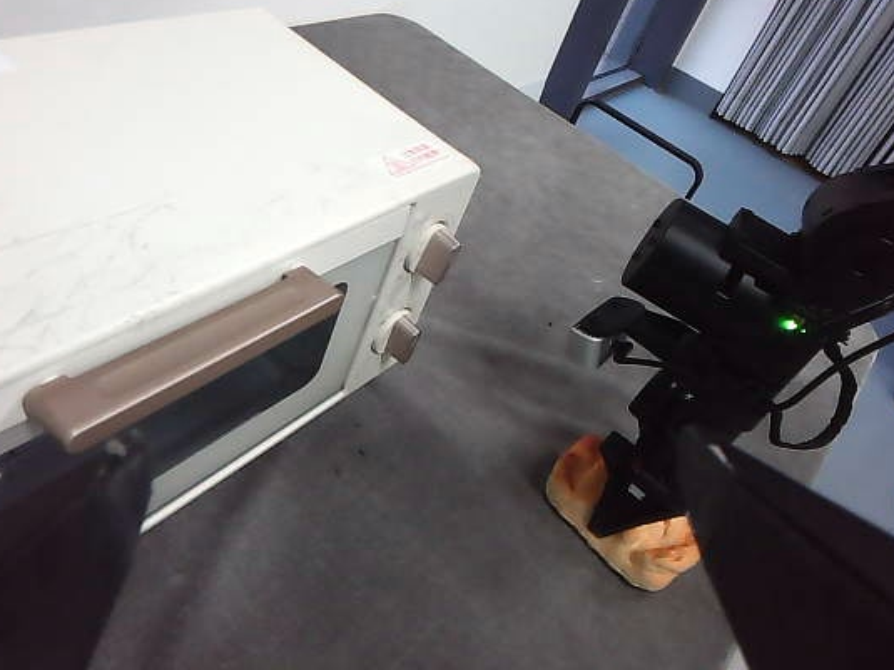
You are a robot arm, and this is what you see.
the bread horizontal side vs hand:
right
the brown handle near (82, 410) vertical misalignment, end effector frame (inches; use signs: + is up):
-2.7
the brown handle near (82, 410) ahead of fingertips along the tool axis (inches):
5.0
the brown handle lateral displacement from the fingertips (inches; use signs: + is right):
-4.6
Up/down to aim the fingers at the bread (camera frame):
down
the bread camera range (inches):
19.1
